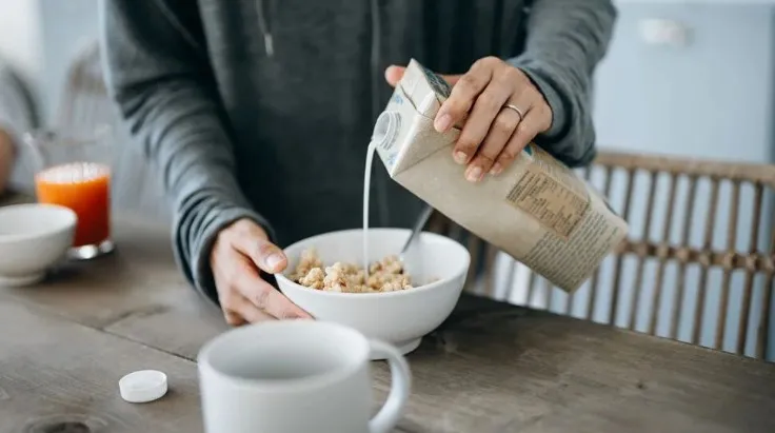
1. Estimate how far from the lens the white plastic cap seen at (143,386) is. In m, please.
1.031 meters
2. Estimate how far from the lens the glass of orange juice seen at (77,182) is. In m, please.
1.376 meters
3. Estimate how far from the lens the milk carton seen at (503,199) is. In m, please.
1.065 meters
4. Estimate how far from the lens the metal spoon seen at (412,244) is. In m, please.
1.174 meters
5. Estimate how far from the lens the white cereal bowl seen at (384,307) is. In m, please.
1.036 meters
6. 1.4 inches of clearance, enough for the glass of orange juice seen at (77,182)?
no
